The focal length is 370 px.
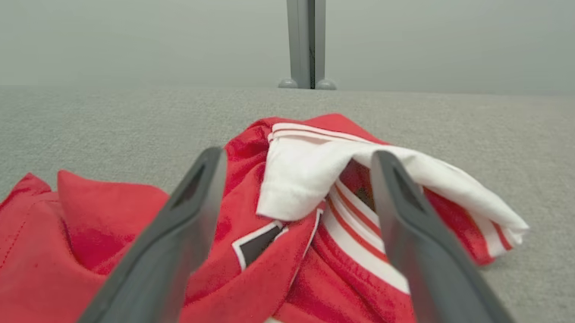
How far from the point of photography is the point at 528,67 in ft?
1.911

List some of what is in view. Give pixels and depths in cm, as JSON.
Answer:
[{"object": "garment", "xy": [107, 234], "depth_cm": 16.5}]

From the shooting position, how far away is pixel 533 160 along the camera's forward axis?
261 mm

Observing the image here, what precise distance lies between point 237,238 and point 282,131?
0.237 feet

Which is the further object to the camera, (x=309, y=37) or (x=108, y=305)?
(x=309, y=37)

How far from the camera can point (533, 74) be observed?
0.588 metres

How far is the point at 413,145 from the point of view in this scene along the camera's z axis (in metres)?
0.281

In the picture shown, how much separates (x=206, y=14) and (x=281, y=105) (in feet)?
1.224

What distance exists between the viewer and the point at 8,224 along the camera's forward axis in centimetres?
19.3

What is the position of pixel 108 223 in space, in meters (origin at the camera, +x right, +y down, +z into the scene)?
(-0.079, 0.027, 0.168)

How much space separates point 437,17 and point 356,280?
0.542m

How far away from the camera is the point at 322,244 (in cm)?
18.3

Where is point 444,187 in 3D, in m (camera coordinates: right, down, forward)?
(0.075, 0.012, 0.175)

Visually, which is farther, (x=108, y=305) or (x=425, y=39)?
(x=425, y=39)

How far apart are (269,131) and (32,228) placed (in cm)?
13.4

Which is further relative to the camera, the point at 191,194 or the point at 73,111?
the point at 73,111

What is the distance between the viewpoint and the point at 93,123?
0.346 metres

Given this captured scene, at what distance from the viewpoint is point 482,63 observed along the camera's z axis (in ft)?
1.960
